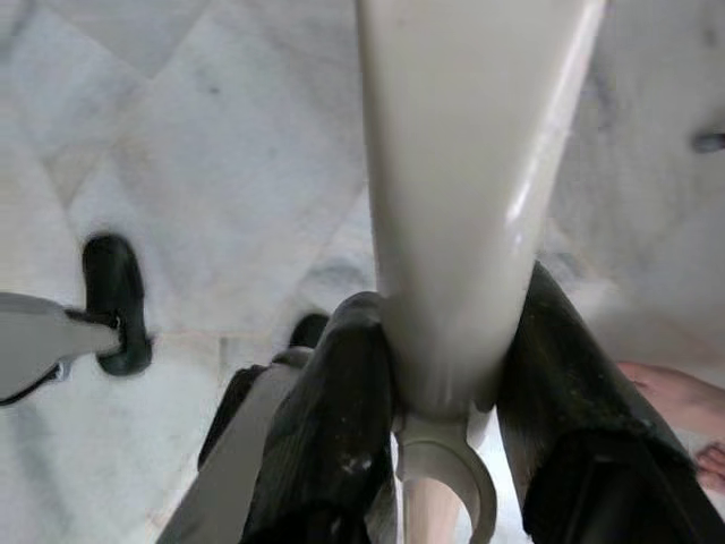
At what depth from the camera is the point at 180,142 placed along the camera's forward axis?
627 mm

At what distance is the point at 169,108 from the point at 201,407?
0.421 m

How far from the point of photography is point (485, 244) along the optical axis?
57 mm

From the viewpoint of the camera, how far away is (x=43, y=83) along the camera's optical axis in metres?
0.616

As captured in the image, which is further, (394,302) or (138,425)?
(138,425)

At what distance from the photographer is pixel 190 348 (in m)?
0.654

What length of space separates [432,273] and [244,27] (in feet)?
2.168

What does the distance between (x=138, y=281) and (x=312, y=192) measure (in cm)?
26.9

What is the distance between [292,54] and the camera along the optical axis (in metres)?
0.617

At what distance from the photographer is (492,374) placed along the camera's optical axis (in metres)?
0.072

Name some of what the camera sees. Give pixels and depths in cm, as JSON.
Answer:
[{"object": "smooth cream pole", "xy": [465, 171], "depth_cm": 5.5}]

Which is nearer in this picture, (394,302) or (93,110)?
(394,302)

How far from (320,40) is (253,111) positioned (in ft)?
0.430

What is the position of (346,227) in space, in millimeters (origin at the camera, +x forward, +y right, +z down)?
(641, -23, -54)

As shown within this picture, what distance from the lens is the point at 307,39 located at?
616 mm

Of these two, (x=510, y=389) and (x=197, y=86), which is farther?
(x=197, y=86)

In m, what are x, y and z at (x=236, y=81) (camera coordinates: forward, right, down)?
(0.619, -0.171, -0.250)

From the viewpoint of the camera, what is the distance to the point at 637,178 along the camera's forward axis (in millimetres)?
650
